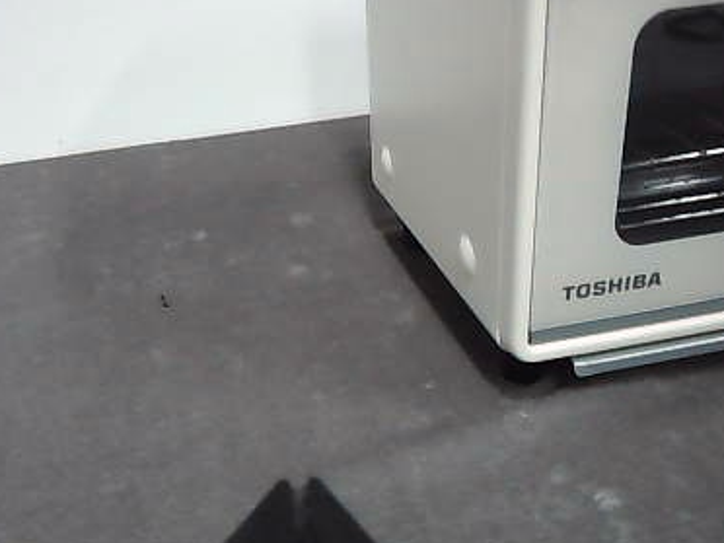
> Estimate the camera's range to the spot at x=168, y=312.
~463 millimetres
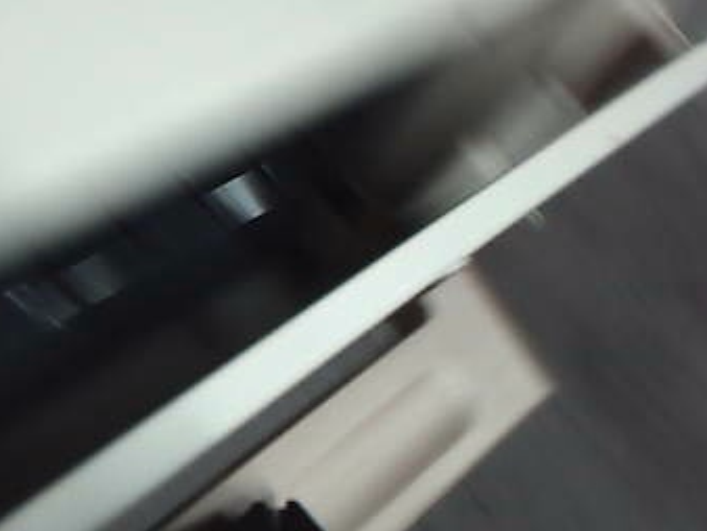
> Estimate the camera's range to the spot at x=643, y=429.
~384 millimetres
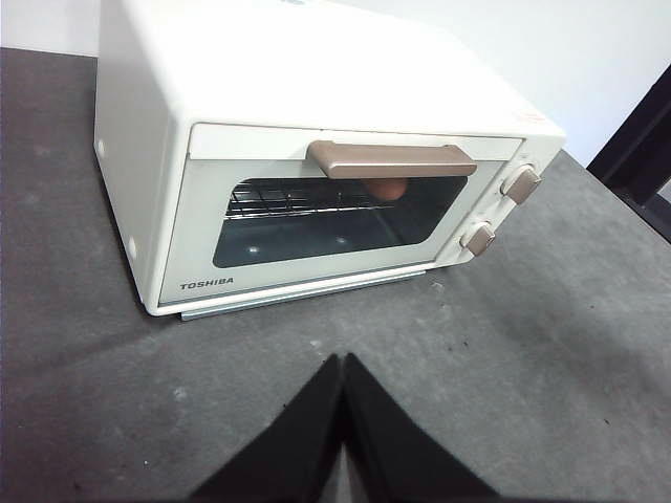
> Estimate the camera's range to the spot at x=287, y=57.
~338 millimetres
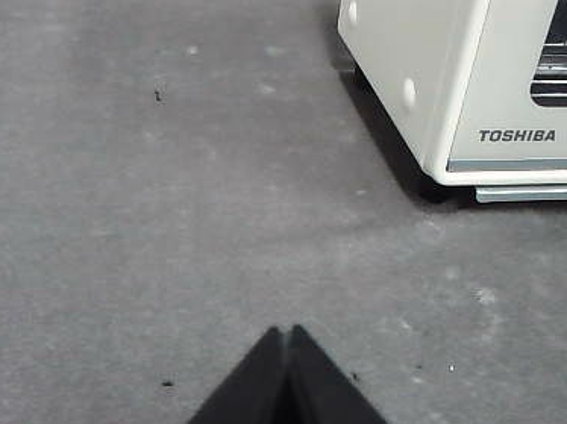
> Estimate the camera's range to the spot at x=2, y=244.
~324 millimetres
